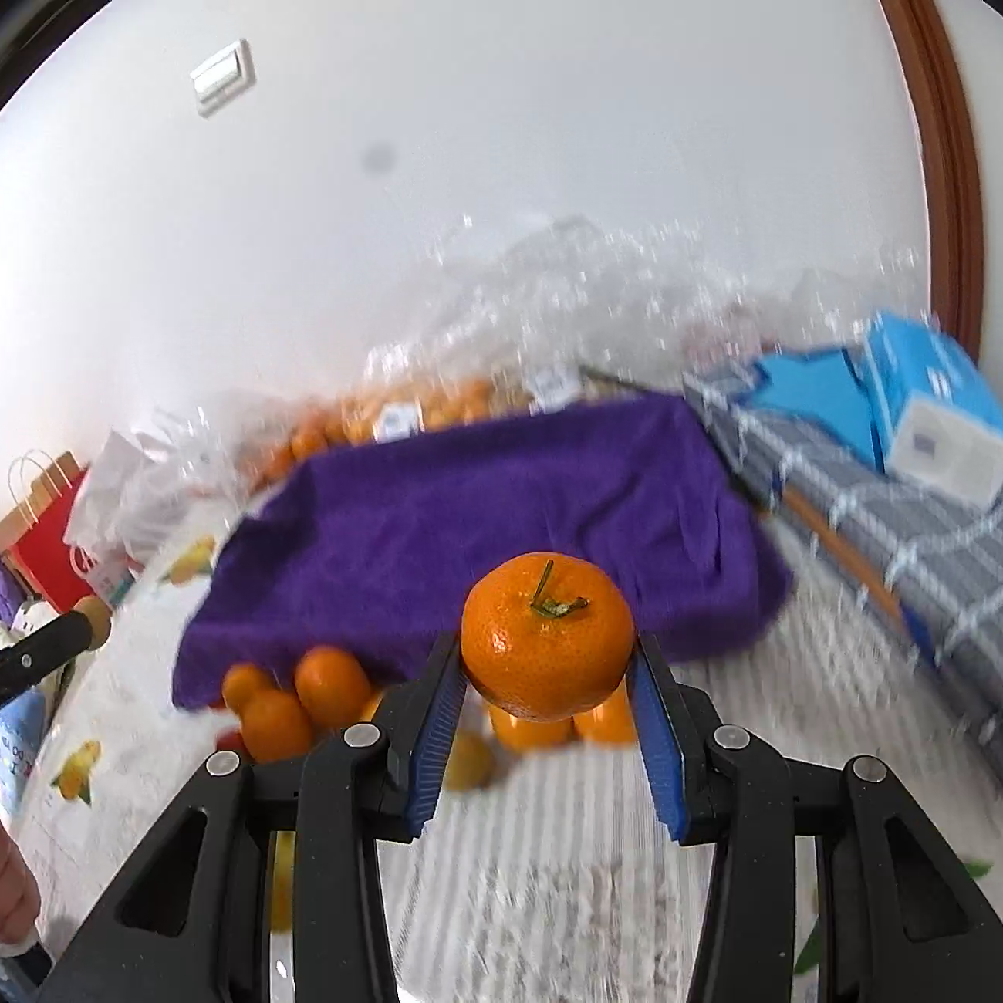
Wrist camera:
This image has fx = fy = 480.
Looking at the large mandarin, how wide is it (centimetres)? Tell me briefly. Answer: About 4.1 cm, judging by the image.
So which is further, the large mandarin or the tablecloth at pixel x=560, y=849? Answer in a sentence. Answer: It's the tablecloth.
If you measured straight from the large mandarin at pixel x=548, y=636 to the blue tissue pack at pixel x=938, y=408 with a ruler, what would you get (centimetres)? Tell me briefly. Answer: Approximately 25.1 cm.
